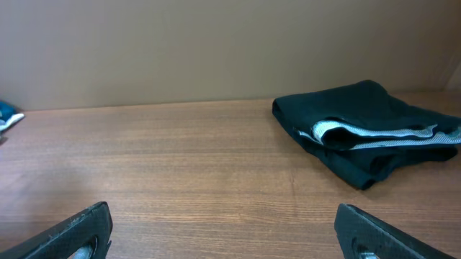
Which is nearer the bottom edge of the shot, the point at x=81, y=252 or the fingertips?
The point at x=81, y=252 is nearer the bottom of the shot than the fingertips.
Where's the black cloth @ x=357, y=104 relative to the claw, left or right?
Right, as far as I can tell.
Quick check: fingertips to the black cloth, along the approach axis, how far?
Approximately 34.6 cm.
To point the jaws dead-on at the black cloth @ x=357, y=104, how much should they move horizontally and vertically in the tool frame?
Go 24.1 cm right and 6.9 cm down.
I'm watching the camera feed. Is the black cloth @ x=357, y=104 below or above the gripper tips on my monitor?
In the frame, the black cloth @ x=357, y=104 is above the gripper tips.
